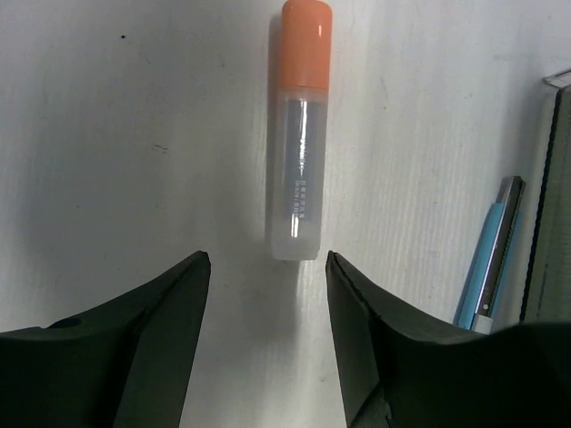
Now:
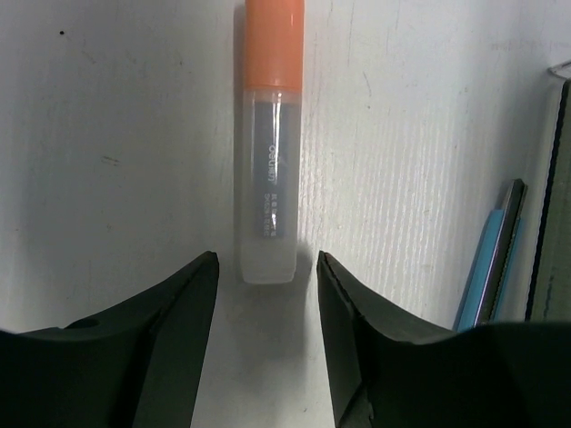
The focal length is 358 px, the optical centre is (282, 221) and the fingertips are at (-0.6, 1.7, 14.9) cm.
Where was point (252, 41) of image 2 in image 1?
[287, 47]
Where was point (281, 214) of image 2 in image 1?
[309, 198]
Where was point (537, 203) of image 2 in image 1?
[534, 198]
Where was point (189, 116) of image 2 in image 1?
[229, 112]
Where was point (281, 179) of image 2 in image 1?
[309, 168]
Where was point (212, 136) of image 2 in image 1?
[248, 130]
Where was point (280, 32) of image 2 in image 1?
[311, 40]
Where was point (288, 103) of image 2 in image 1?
[317, 102]
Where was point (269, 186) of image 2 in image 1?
[298, 175]
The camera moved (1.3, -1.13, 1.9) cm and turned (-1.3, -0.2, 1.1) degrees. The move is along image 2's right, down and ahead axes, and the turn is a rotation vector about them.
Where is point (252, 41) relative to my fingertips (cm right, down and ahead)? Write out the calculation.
Same point in image 1: (287, 47)
Lens distortion: small
With the camera's turn undone = (287, 47) rotated by (1.3, 0.2, -1.1) degrees = (285, 37)
Parallax in x = 285 - 252 = 33 px
Pixels from centre = 285 - 282 = 3 px
Depth = (focal length * move right - pixels from centre * move ahead) / parallax = (358 * 1.3 - 3 * 1.9) / 33 = (465.4 - 5.7) / 33 = 459.7 / 33 = 13.9 cm
Right of the camera = (x - centre x) * depth / focal length = (252 - 282) * 13.9 / 358 = -1.2 cm
Down from the camera = (y - centre y) * depth / focal length = (41 - 221) * 13.9 / 358 = -7.0 cm
From the fingertips = (right, down, depth) - fingertips = (-1.2, -7.0, 13.9) - (-0.6, 1.7, 14.9) = (-0.6, -8.7, -1.0) cm
Would closing now pinch that exact spot? no
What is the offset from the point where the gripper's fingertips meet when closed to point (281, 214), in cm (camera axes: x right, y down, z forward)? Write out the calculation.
Same point in image 1: (309, 198)
Lens distortion: small
With the camera's turn undone = (309, 198) rotated by (1.3, 0.2, -1.1) degrees = (310, 189)
Parallax in x = 310 - 281 = 29 px
Pixels from centre = 310 - 282 = 28 px
Depth = (focal length * move right - pixels from centre * move ahead) / parallax = (358 * 1.3 - 28 * 1.9) / 29 = (465.4 - 53.2) / 29 = 412.2 / 29 = 14.2 cm
Right of the camera = (x - centre x) * depth / focal length = (281 - 282) * 14.2 / 358 = 0.0 cm
Down from the camera = (y - centre y) * depth / focal length = (214 - 221) * 14.2 / 358 = -0.3 cm
From the fingertips = (right, down, depth) - fingertips = (0.0, -0.3, 14.2) - (-0.6, 1.7, 14.9) = (0.6, -2.0, -0.7) cm
Would closing now pinch that exact spot? no
